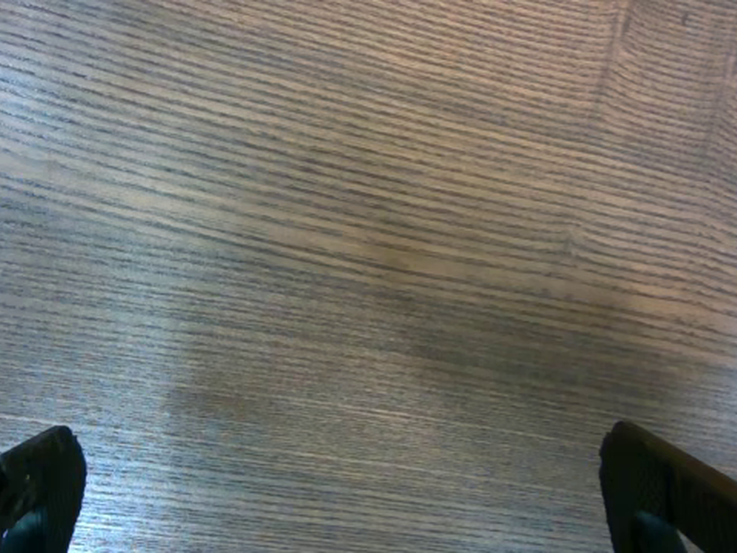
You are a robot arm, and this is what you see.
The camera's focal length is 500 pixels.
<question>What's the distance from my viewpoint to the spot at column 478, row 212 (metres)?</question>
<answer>~0.142 m</answer>
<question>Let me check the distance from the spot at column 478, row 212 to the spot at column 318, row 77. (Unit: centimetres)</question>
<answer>~5.8 cm</answer>
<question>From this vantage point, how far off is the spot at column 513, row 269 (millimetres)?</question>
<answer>~145 mm</answer>
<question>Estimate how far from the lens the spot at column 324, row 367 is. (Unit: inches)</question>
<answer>~5.4 in</answer>
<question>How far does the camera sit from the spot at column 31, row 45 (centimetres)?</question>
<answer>~12.3 cm</answer>
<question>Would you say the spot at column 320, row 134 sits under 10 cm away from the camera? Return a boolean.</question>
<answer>false</answer>
